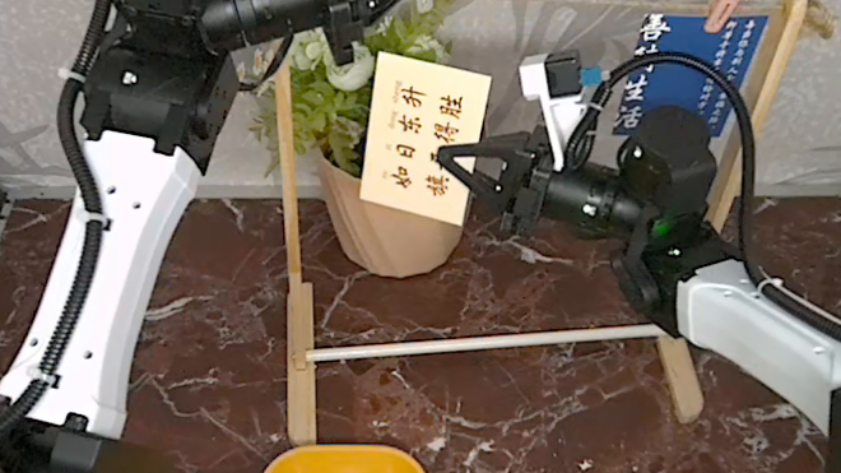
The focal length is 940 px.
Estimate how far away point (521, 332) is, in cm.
109.6
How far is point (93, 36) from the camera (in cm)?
60.1
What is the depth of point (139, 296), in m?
0.57
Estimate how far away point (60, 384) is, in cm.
53.4
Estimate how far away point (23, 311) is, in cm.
110.9
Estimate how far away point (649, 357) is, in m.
1.07
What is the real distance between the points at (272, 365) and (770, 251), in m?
0.63
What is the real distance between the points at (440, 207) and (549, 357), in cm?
30.6
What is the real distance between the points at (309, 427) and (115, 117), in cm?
50.2
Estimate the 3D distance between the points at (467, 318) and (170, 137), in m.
0.60
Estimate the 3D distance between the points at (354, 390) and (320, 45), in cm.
37.5
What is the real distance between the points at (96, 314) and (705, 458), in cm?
69.3
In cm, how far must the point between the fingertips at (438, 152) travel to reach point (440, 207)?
5.0
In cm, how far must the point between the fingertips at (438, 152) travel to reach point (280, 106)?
14.8
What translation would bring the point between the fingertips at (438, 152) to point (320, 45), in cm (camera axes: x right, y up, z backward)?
-11.2, 11.8, -9.9
